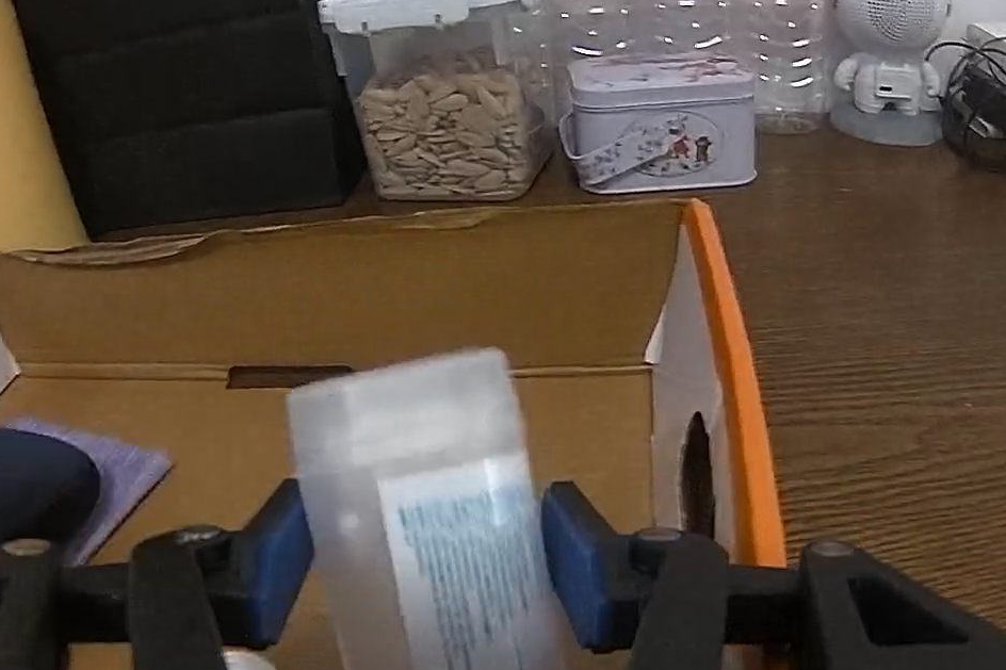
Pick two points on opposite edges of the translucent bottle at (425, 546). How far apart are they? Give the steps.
True span ≈ 3.5 cm
Edges: (316, 568), (539, 525)
Apparent span = √((539 - 316)² + (568 - 525)²) = 227 px
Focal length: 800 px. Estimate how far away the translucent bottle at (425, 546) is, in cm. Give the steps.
Distance = focal length × true span / apparent span = 800 × 3.5 / 227 = 12.3 cm
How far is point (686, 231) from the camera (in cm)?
24.8
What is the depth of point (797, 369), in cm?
27.9
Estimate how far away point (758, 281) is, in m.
0.337
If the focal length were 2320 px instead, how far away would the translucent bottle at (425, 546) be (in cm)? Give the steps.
Distance = focal length × true span / apparent span = 2320 × 3.5 / 227 = 35.8 cm
